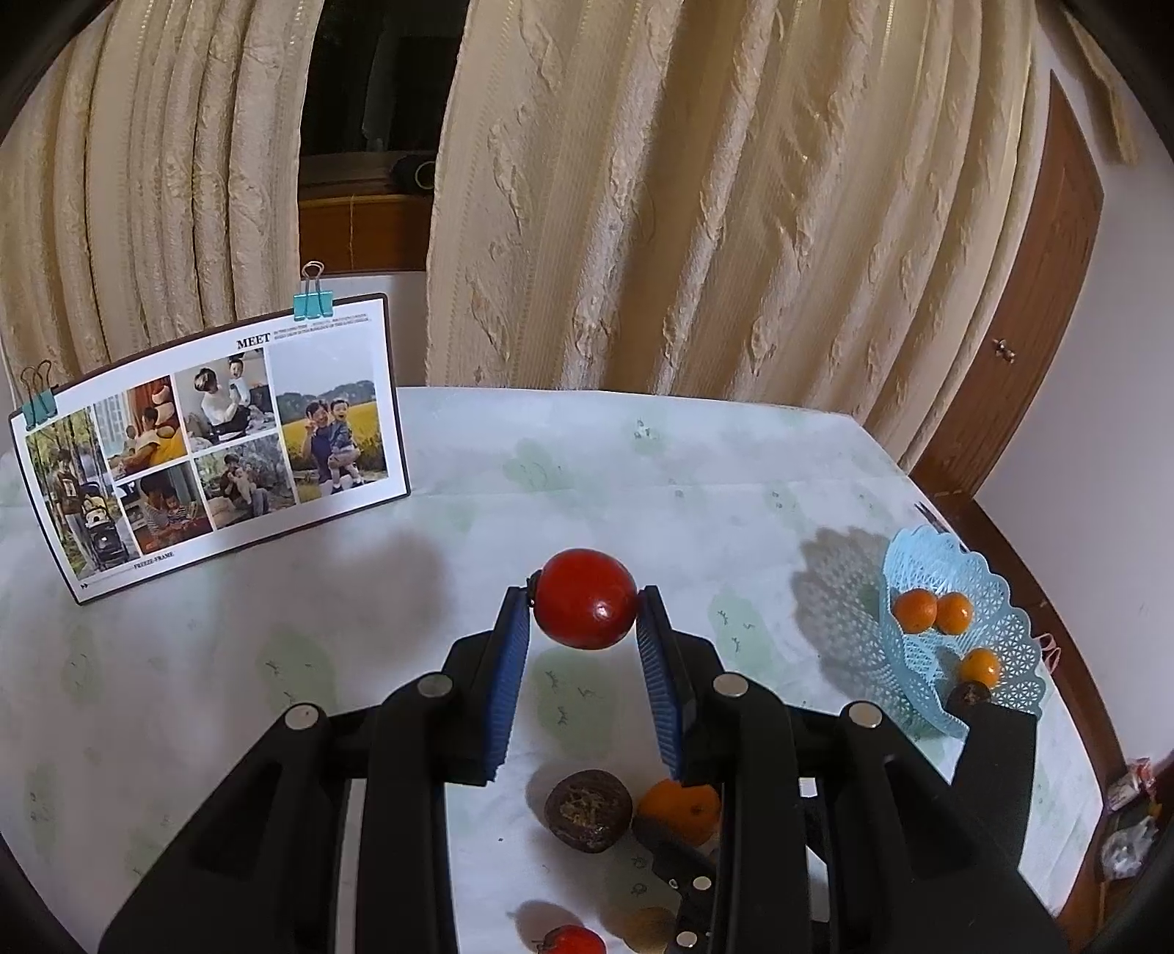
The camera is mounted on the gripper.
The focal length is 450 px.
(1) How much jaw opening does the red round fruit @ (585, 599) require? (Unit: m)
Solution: 0.028 m
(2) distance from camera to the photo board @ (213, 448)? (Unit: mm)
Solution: 208 mm
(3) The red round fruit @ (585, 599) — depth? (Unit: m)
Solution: 0.112 m
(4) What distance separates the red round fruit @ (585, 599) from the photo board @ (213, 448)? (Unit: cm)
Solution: 25.2 cm
